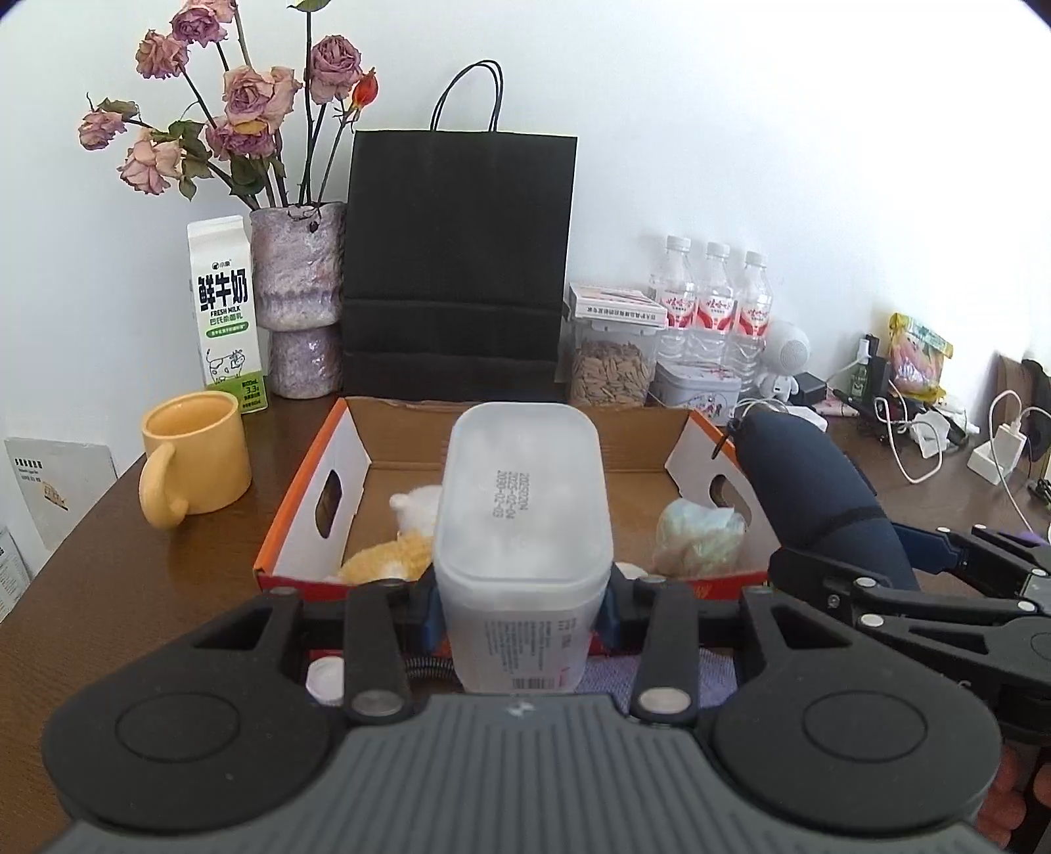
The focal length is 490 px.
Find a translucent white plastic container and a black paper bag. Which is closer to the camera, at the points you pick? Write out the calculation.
Translucent white plastic container: at (523, 535), depth ≈ 10.6 cm
Black paper bag: at (458, 223), depth ≈ 49.8 cm
Depths: 10.6 < 49.8
Closer: translucent white plastic container
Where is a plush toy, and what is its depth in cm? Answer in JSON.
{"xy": [402, 558], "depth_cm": 26.1}
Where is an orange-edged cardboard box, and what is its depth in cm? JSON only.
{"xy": [370, 452], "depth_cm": 43.5}
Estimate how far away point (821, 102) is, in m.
0.52
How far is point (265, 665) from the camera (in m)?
0.06
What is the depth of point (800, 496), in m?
0.18
